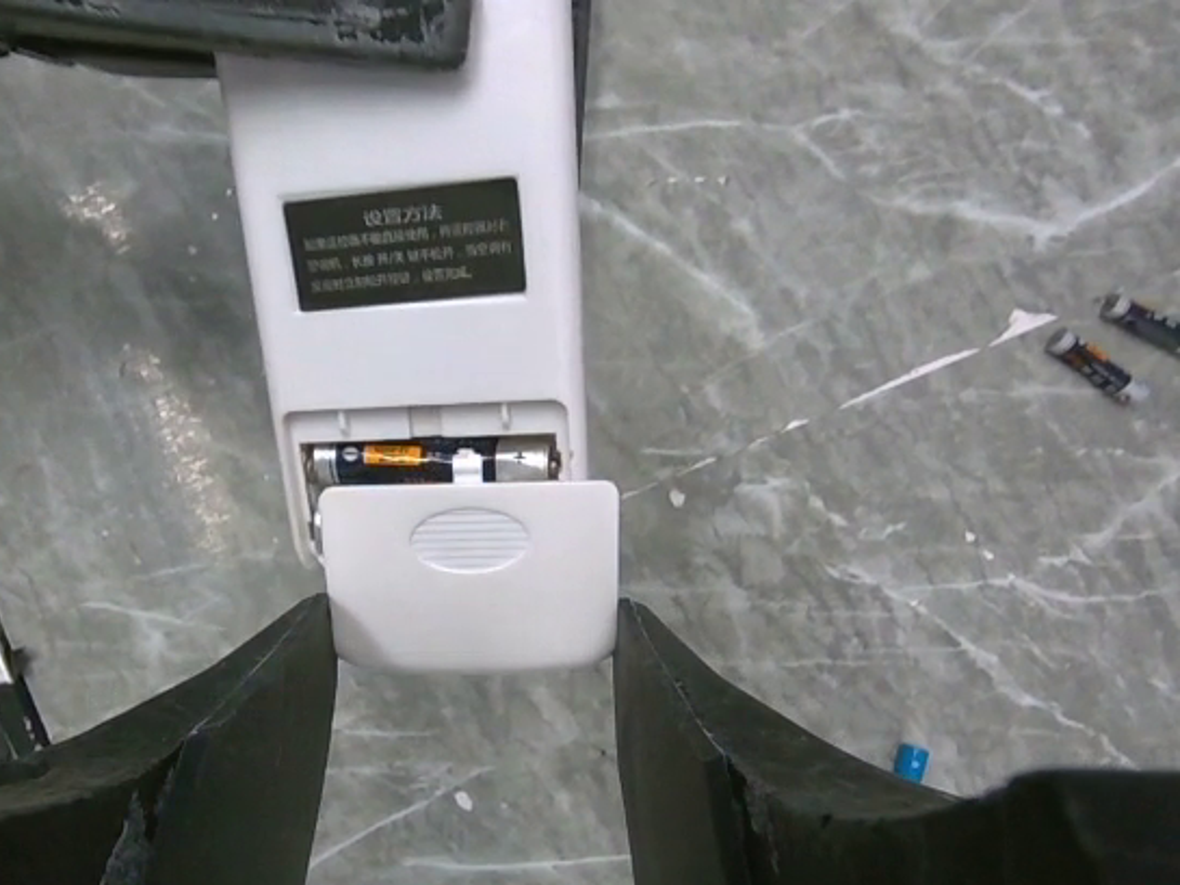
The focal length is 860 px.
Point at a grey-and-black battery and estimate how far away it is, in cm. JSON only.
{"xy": [1066, 347], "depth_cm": 33.8}
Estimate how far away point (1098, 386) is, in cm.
34.5
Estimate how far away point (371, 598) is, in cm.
14.4
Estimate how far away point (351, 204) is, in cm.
13.1
